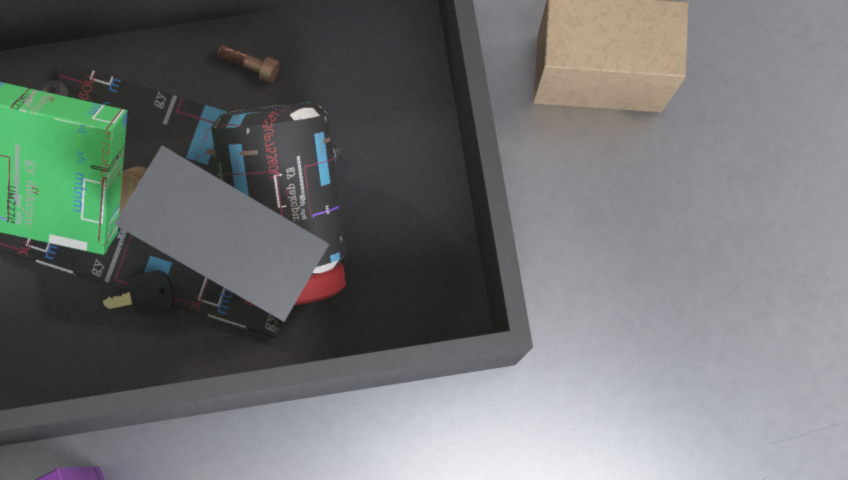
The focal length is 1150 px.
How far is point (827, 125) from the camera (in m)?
0.730
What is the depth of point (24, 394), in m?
0.697
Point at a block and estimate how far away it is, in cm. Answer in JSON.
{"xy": [221, 233], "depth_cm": 57.2}
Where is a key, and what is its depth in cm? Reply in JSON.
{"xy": [146, 294], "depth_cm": 69.4}
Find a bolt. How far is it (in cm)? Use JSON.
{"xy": [252, 63], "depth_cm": 72.3}
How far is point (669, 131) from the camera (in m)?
0.730
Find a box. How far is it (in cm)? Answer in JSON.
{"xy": [611, 53], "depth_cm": 66.4}
